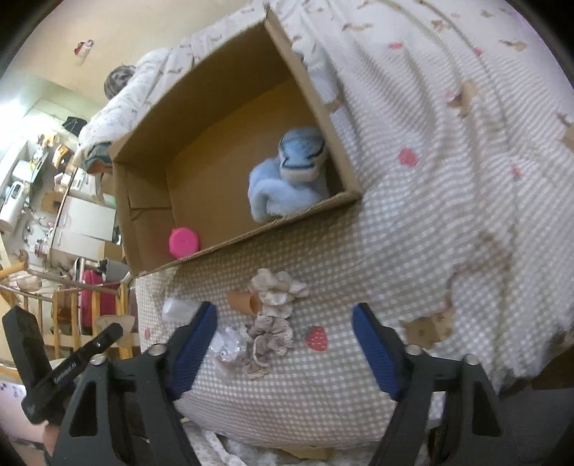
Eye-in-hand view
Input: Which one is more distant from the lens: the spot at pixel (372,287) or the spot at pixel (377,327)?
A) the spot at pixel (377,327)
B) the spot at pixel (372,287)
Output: B)
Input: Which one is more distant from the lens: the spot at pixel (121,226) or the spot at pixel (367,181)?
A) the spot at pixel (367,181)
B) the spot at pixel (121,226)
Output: B)
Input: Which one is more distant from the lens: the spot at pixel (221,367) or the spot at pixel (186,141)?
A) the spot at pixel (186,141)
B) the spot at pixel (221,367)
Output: A)
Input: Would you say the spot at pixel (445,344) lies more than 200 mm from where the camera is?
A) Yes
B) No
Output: B)
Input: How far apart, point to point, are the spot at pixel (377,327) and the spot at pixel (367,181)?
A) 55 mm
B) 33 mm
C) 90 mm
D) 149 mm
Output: D)
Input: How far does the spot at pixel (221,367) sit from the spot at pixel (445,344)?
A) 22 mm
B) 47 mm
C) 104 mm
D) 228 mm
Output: D)
